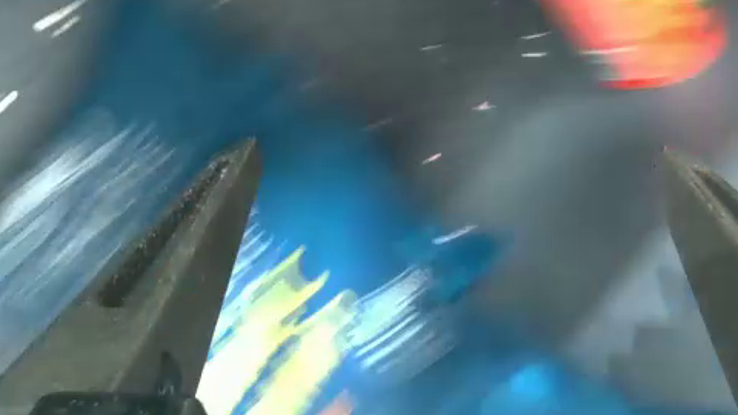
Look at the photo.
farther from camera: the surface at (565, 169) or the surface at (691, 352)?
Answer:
the surface at (565, 169)
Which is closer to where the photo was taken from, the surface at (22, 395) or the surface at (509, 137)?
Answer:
the surface at (22, 395)
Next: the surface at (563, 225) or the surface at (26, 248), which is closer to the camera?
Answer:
the surface at (26, 248)
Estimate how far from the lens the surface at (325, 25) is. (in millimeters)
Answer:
~311 millimetres
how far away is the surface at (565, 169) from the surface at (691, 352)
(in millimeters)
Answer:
~143 millimetres
